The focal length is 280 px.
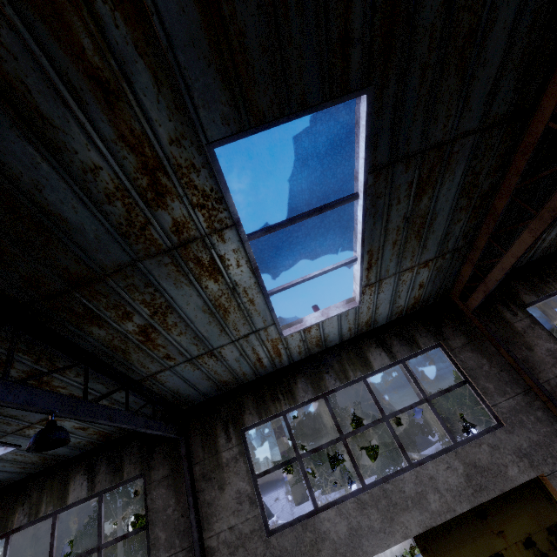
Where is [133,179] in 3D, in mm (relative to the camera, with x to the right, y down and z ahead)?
(-1577, -1075, 3031)

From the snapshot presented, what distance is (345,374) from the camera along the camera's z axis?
7.15 metres

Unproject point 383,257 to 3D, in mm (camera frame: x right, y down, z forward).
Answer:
(2087, -424, 5543)

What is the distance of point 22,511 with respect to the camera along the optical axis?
6.61 m

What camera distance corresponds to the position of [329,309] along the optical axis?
652 centimetres

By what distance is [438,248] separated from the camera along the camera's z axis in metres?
5.98

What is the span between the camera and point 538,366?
6.56 meters

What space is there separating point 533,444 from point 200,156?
27.2 ft

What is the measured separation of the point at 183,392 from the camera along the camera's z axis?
6672 millimetres

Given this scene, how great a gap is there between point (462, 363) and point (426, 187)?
186 inches

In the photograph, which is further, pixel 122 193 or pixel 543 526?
pixel 543 526

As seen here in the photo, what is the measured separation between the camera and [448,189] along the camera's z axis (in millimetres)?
4797

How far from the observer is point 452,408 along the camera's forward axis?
21812 millimetres

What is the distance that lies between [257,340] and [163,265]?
2944 millimetres

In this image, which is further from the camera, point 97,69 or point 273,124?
point 273,124

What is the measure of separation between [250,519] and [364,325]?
16.5 ft

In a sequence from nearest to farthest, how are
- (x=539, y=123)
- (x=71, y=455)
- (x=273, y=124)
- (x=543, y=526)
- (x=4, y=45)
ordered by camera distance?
1. (x=4, y=45)
2. (x=273, y=124)
3. (x=539, y=123)
4. (x=543, y=526)
5. (x=71, y=455)

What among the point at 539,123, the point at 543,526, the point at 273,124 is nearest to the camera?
the point at 273,124

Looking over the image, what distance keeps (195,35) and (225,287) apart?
3.20 metres

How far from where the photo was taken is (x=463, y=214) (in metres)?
5.44

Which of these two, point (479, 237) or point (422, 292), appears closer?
point (479, 237)

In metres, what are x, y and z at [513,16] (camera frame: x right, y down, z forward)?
(2.65, -2.97, 3.15)

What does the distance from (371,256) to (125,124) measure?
438 cm
